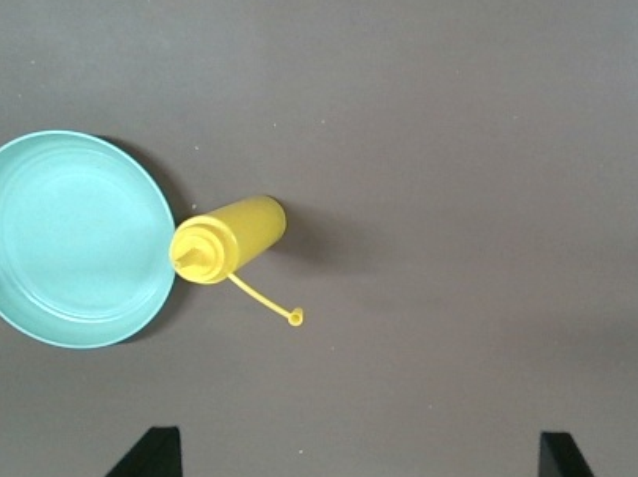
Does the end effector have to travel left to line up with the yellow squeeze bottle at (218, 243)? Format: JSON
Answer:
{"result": true}
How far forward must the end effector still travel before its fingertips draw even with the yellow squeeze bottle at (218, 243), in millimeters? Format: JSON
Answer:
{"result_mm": 244}
